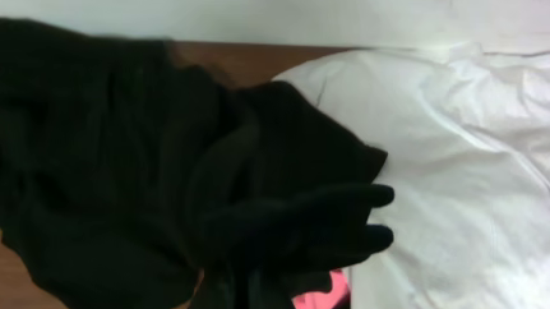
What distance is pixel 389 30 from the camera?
50.6cm

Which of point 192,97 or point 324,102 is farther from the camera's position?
point 324,102

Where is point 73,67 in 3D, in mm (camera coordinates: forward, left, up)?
(434, 222, 96)

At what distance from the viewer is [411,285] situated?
385mm

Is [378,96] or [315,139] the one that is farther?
[378,96]

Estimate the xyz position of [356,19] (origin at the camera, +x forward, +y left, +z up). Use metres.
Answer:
(0.485, -0.094, 0.157)

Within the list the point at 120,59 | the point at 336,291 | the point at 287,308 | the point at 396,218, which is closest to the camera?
the point at 287,308

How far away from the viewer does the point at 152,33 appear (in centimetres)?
48.9

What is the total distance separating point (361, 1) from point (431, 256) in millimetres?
272

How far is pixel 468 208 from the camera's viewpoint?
1.402 feet

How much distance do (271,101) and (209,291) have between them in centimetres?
37.8

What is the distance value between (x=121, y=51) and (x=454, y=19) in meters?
0.390

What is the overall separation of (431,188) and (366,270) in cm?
11.7

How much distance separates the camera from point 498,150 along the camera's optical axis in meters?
0.485

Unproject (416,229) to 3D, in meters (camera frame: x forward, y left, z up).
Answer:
(0.412, -0.135, -0.071)

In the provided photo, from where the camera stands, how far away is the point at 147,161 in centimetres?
40.3

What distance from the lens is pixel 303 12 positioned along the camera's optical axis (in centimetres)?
46.7

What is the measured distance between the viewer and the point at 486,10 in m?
0.482

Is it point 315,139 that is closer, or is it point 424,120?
point 315,139

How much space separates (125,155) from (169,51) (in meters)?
0.155

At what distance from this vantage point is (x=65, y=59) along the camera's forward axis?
438 mm

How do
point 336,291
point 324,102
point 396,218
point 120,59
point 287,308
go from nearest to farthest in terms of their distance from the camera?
point 287,308 < point 336,291 < point 396,218 < point 120,59 < point 324,102

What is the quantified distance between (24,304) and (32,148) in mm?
147
